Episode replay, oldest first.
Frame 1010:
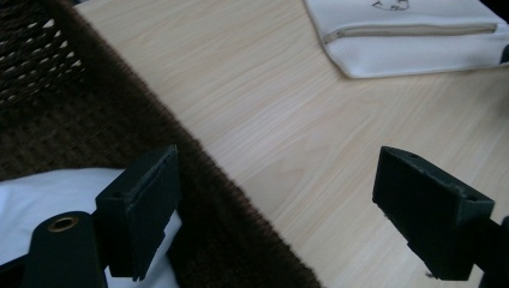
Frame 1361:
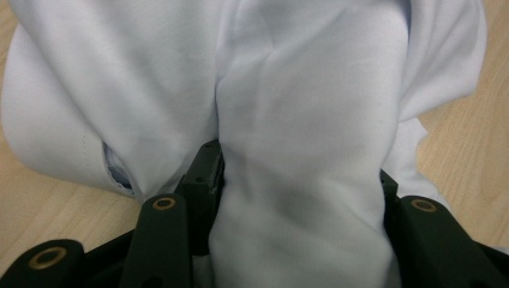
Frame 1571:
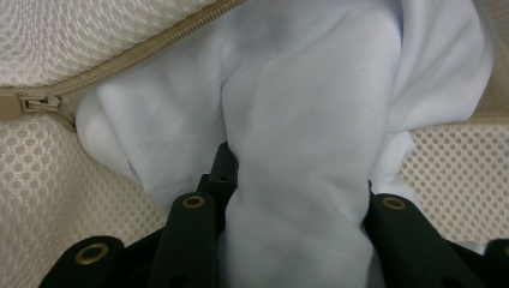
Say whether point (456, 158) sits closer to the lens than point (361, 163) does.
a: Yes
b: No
b
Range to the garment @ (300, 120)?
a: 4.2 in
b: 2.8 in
b
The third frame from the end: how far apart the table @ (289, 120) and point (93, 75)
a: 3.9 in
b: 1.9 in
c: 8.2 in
c
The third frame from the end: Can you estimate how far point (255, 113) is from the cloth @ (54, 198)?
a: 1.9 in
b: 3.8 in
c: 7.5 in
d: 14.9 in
c
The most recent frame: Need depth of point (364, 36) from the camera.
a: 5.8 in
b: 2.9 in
b
